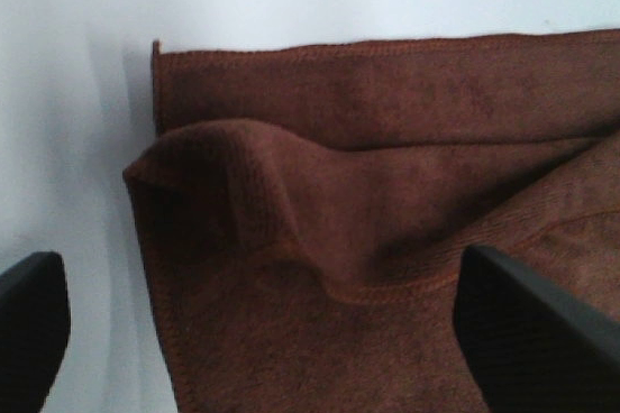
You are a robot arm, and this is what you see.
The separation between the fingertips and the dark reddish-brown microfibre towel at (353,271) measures 0.07m.
